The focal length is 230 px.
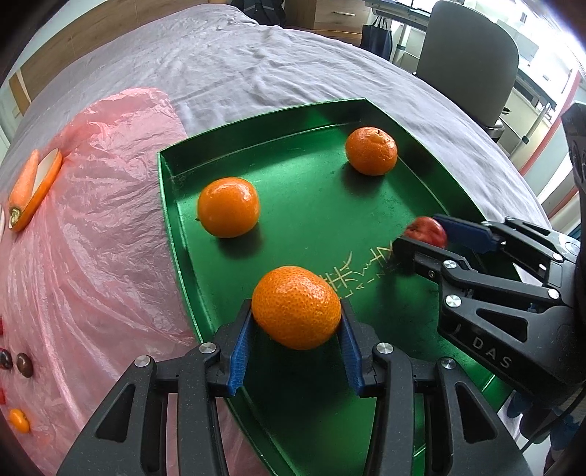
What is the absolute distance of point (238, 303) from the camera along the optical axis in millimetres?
132

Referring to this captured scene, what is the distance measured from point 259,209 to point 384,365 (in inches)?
4.63

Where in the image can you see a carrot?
[23,179]

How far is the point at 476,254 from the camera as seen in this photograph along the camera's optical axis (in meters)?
0.150

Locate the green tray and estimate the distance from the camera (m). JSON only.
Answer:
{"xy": [167, 205], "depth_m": 0.132}

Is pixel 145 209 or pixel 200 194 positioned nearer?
pixel 200 194

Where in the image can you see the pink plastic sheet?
(99, 234)

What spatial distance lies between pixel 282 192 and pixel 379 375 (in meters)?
0.142

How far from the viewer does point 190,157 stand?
172 millimetres

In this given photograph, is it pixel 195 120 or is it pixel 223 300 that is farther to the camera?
pixel 195 120

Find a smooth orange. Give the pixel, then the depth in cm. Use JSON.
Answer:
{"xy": [228, 207], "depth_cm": 12.8}

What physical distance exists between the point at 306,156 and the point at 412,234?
0.375 feet

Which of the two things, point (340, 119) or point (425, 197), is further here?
point (340, 119)

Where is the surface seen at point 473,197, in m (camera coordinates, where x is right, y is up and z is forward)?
(0.188, 0.052, 0.177)

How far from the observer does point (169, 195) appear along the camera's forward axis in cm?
14.7

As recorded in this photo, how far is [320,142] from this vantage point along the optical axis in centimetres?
20.0

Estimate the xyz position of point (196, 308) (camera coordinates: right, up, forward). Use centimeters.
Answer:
(-5.4, -3.4, 11.2)

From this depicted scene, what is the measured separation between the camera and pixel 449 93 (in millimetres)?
571

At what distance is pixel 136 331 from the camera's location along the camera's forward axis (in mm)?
112

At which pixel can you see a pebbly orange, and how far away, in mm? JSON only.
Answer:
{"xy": [296, 307], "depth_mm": 90}

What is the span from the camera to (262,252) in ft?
0.488

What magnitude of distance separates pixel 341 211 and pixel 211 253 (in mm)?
98
